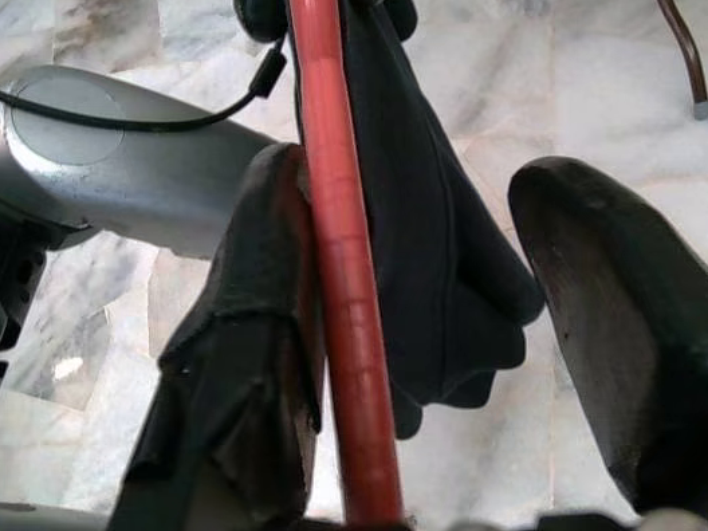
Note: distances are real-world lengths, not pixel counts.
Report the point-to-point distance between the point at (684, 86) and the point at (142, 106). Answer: 0.912 m.
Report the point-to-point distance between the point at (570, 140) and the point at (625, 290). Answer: 0.924 m.
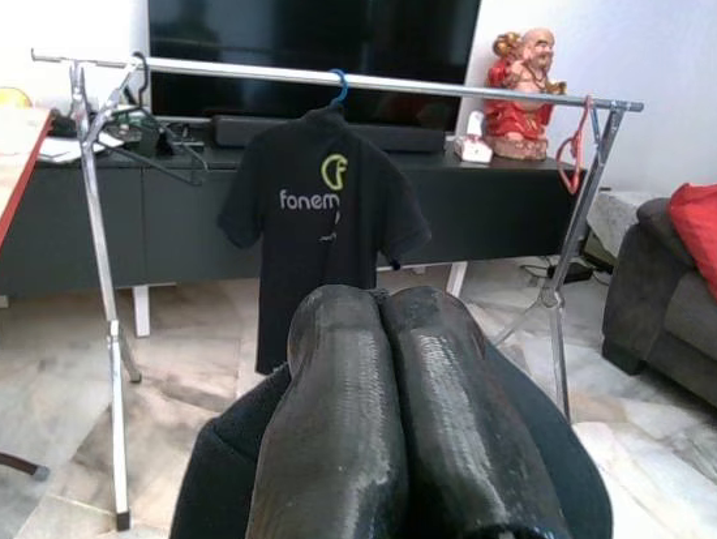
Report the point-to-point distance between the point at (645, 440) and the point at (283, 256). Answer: 1.049 m.
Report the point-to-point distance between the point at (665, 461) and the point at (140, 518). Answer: 1.214 m.
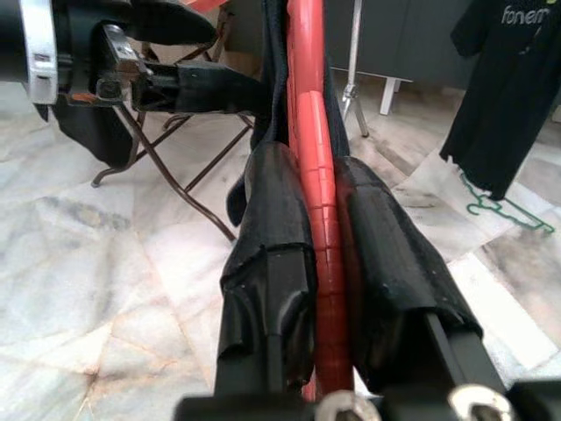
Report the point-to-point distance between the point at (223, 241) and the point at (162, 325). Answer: 0.292 m.
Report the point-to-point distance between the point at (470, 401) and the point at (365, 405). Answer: 0.018 m.
